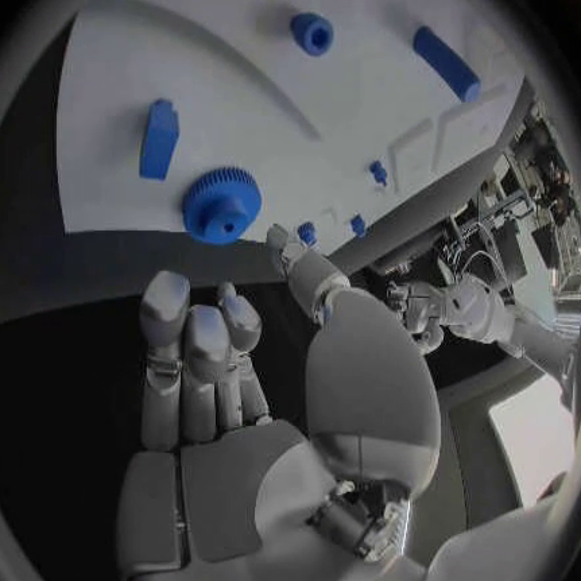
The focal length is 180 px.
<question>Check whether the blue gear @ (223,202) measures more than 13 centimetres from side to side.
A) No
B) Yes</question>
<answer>A</answer>
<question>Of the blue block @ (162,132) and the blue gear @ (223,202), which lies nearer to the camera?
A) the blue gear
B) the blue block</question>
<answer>B</answer>
